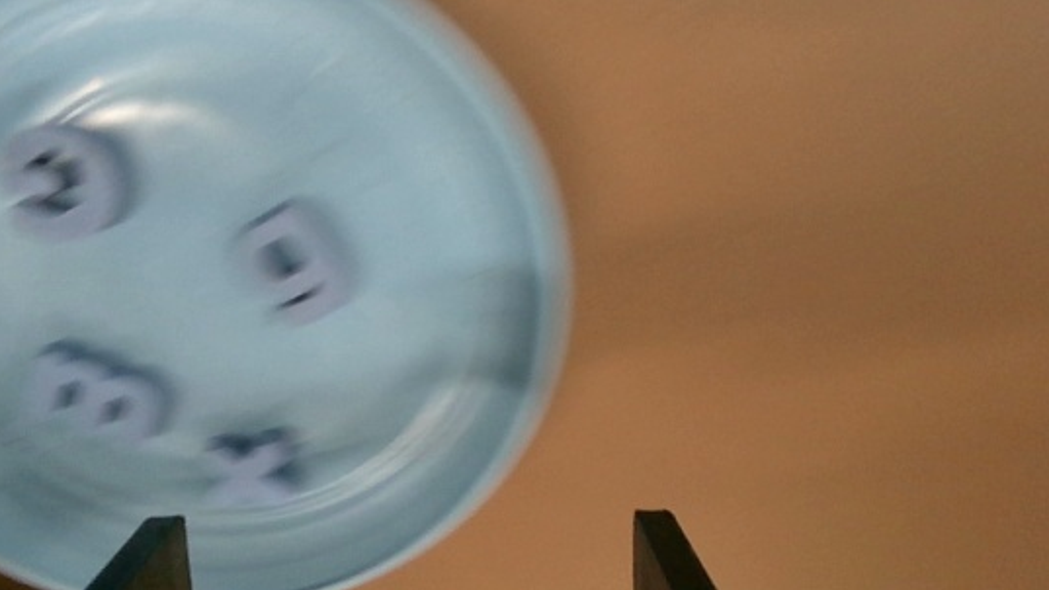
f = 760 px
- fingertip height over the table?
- approx. 8.1 centimetres
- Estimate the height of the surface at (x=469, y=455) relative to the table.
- approx. 2.2 centimetres
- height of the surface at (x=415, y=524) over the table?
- approx. 2.5 centimetres
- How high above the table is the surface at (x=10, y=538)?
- approx. 1.8 centimetres
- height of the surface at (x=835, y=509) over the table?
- approx. 0.0 centimetres
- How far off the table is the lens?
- approx. 21.6 centimetres
